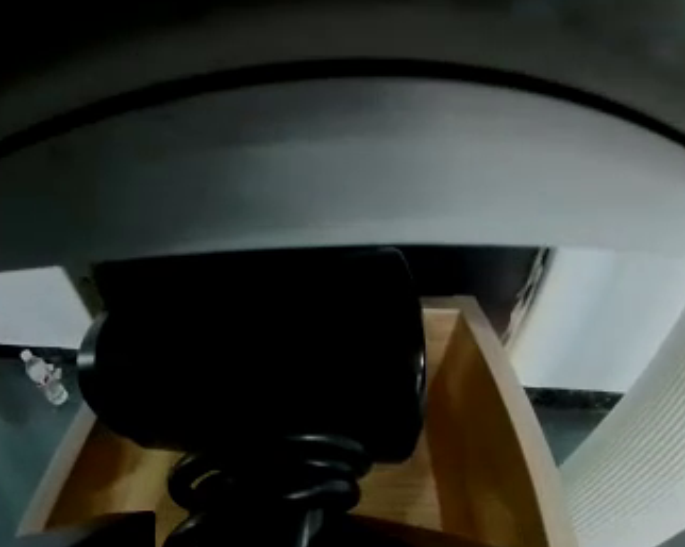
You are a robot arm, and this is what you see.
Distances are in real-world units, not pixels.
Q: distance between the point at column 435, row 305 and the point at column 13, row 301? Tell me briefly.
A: About 47.3 inches, straight-line.
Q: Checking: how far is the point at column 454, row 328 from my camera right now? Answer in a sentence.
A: It's 7.7 inches away.
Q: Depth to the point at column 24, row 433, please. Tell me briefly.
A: Around 25.2 inches.
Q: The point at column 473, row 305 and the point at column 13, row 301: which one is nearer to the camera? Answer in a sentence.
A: I'd say the point at column 473, row 305.
